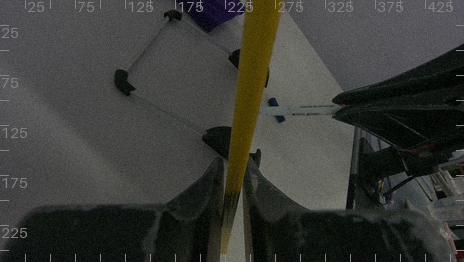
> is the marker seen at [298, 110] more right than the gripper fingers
yes
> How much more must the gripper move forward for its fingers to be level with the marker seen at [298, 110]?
3 in
